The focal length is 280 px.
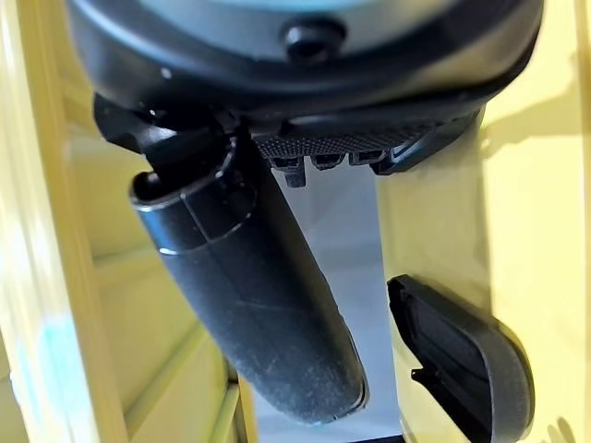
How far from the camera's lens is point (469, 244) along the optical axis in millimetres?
315

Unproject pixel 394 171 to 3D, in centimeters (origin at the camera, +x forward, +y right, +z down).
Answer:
(40.6, 14.6, -8.7)

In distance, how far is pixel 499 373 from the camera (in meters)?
0.24

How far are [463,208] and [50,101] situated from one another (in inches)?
15.03

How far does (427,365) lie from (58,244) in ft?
1.49

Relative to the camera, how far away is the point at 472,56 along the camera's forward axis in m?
0.04

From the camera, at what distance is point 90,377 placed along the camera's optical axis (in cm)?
18.8

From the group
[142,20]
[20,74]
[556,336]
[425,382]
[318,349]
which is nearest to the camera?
[142,20]

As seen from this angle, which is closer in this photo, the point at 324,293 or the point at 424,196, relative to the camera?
the point at 324,293

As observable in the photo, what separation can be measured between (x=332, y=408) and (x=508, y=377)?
0.816 feet

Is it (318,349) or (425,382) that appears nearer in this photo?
(318,349)

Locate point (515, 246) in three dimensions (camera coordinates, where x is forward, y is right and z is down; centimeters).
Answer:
(25.2, 20.0, 1.4)

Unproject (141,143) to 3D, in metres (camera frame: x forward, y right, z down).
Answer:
(0.055, -0.030, -0.017)

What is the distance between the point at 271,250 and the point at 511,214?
0.28m

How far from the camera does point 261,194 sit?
59 millimetres

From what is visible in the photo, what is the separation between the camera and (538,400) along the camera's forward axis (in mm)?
243

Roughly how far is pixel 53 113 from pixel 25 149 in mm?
29

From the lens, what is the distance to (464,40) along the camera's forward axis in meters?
0.04

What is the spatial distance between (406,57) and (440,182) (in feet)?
1.20

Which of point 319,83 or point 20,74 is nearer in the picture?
point 319,83

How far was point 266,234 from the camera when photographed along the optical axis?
0.195 ft

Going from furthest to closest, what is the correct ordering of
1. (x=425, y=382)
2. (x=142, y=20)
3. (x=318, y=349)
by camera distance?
(x=425, y=382), (x=318, y=349), (x=142, y=20)

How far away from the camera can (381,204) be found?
1.902 feet
